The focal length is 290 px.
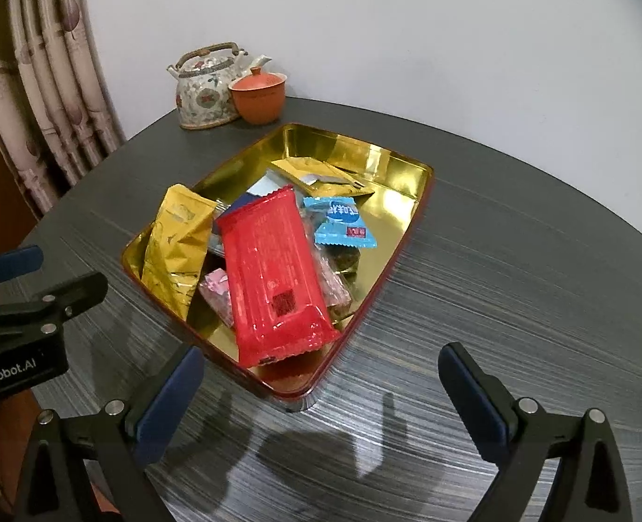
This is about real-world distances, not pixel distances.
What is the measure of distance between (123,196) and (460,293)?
1.366 ft

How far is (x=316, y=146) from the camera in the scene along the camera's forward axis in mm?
319

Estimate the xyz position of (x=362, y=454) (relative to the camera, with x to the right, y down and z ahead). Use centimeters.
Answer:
(2.7, 12.4, 15.5)

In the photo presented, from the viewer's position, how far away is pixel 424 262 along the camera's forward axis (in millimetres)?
251

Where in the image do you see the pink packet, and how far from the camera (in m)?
(217, 294), 0.191 m

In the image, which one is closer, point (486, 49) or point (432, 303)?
point (432, 303)

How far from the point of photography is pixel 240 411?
0.171 metres

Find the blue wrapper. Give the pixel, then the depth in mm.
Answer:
[344,221], 208 mm

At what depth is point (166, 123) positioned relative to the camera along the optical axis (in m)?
0.463

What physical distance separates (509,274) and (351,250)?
165mm

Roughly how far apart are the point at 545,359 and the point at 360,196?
0.810 ft

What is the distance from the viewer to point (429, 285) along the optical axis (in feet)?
0.773

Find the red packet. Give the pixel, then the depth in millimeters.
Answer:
(273, 273), 174 millimeters

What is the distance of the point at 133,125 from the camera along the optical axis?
75.9 cm

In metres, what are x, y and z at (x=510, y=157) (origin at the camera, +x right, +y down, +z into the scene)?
(0.322, -0.176, 0.391)

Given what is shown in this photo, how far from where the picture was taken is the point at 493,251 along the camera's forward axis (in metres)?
0.260

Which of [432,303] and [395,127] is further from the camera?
[395,127]

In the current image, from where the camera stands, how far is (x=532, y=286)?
0.762 ft

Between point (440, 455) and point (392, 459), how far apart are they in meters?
0.035

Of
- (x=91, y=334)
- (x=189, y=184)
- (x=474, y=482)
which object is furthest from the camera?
(x=189, y=184)
